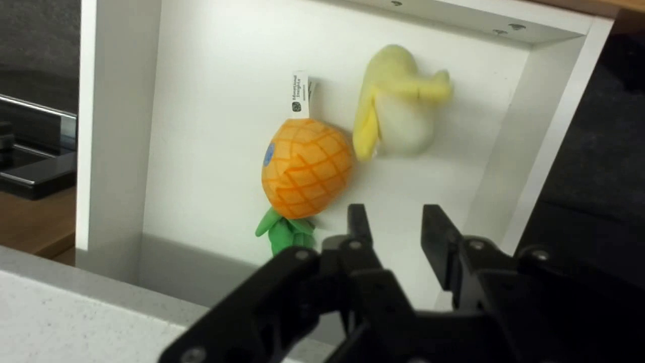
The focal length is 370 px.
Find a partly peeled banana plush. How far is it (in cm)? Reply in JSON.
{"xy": [401, 95], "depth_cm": 29.4}
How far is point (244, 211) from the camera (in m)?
0.43
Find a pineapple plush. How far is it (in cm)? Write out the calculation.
Position in the image: (308, 164)
Opposite edges: (262, 170), (329, 203)
Span in the image = √((329 − 262)² + (203 − 170)²) = 75 px
Real span ≈ 7.1 cm
Depth = focal length × real span / span in the image = 370 × 7.1 / 75 = 35.0 cm
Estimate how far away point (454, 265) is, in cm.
13.2
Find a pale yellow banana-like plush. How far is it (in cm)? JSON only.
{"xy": [397, 64], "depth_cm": 32.8}
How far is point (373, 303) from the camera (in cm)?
9.1
